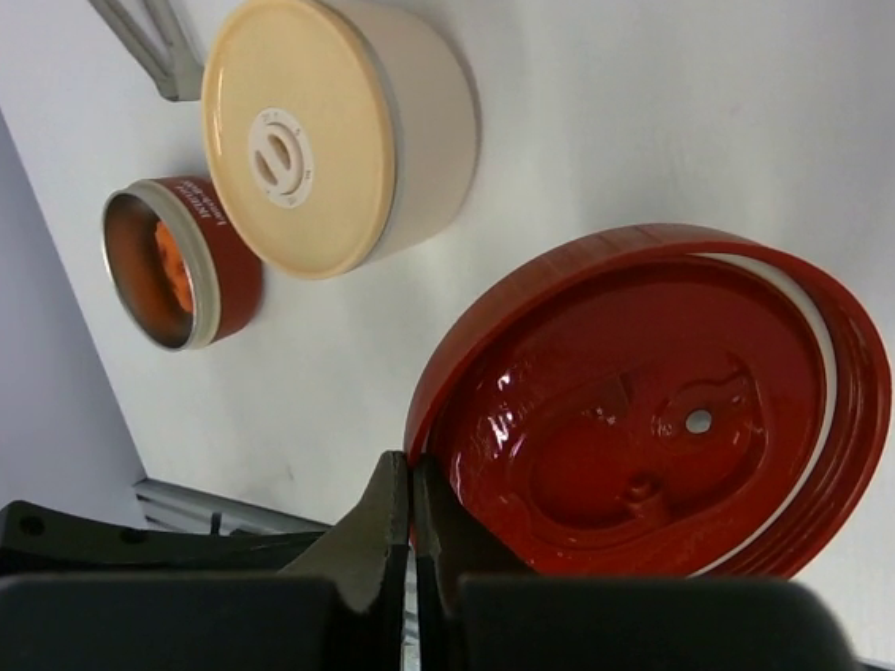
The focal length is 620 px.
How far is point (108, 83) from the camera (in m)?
0.45
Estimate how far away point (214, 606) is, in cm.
3.3
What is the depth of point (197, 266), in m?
0.38
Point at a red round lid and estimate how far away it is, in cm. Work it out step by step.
Location: (658, 402)
Edge pixels: (414, 399), (889, 399)
Apparent size = 889 - 414 = 475 px
Actual size ≈ 11.3 cm
Depth = focal length * actual size / apparent size = 620 * 11.3 / 475 = 14.7 cm
